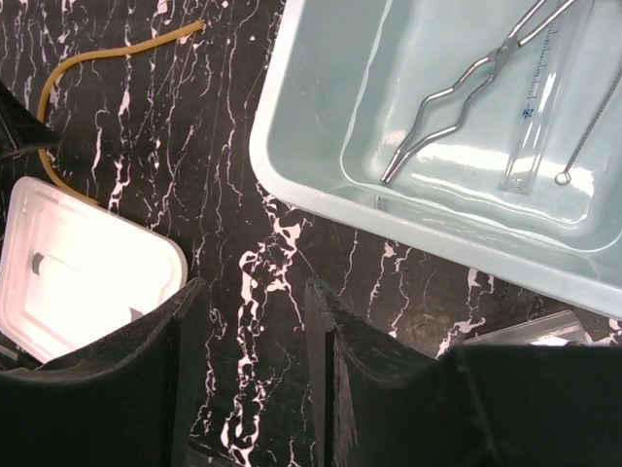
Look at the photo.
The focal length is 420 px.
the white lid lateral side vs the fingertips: Left.
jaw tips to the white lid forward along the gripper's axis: 21.4 cm.
